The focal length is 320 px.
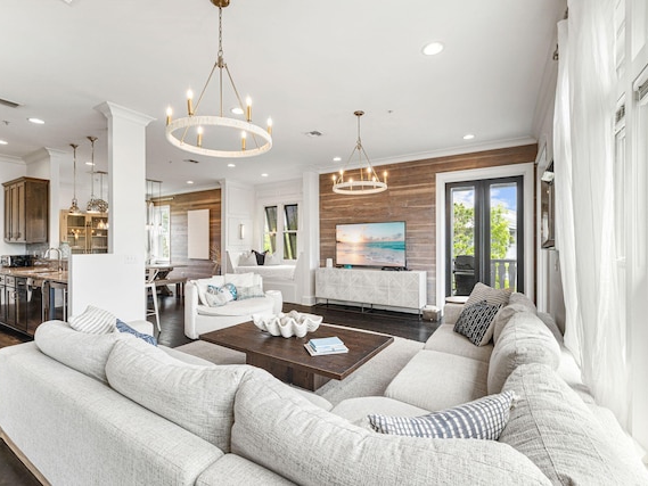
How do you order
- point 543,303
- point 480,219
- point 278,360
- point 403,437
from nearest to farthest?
point 403,437
point 278,360
point 543,303
point 480,219

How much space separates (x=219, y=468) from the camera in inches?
35.2

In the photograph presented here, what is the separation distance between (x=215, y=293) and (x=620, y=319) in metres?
3.99

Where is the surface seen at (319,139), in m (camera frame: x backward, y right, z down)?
(-4.84, -0.07, -1.55)

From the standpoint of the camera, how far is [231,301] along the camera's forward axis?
4.54m

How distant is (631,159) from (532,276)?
393cm

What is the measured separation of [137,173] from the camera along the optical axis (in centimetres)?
382

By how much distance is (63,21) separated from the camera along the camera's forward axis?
227cm

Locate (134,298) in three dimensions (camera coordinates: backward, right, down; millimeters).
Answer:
(-3808, -2244, 661)

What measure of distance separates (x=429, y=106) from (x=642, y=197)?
2.81 m

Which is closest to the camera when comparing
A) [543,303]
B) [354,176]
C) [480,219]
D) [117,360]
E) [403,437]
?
[403,437]

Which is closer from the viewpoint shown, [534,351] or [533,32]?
[534,351]

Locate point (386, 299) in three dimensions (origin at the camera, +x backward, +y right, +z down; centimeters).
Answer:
(-568, 109, 99)

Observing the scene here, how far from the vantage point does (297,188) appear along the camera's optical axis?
7427mm

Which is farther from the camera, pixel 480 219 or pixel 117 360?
pixel 480 219

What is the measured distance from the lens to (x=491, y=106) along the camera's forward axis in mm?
3773

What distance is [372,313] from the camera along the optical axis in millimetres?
5804

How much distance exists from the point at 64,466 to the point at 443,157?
5737mm

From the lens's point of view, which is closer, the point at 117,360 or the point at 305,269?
the point at 117,360

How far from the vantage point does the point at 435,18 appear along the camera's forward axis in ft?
7.53

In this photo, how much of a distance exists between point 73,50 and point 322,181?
461 centimetres

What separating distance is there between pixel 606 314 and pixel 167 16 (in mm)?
3096

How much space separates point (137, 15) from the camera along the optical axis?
7.25 ft
